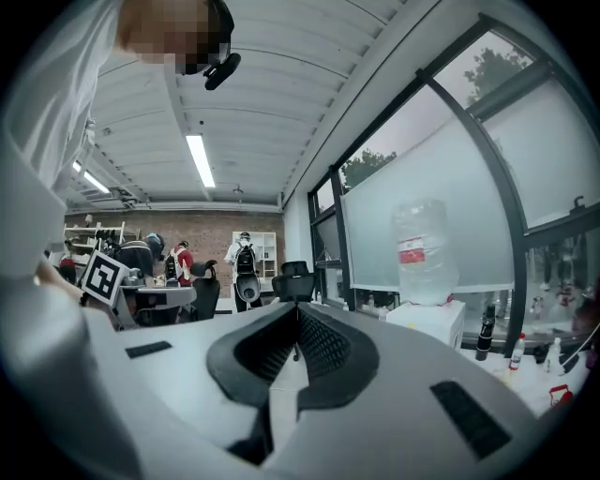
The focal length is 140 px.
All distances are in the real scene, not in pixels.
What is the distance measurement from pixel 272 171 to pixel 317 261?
75.28 inches

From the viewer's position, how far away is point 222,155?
1.969 metres

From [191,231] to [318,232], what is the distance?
9.779ft

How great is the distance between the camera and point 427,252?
42.9cm

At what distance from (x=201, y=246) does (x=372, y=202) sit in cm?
354.9

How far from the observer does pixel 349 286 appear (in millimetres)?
1707

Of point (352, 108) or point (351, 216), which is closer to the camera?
point (352, 108)

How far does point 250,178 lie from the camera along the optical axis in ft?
8.885

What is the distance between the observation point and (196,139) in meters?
1.210

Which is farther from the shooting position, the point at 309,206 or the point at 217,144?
the point at 309,206

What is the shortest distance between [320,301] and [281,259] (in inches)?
62.54

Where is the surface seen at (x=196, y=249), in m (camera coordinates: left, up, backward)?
(2.460, -0.357, -2.888)

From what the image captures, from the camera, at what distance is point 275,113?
1409 mm

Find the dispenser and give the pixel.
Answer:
(427,323)

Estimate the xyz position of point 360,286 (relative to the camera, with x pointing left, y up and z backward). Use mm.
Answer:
(-727, -629, -1589)

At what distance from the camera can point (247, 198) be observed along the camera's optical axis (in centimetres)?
349.4

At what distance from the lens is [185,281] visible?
6.445ft

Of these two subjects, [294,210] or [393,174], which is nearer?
[393,174]
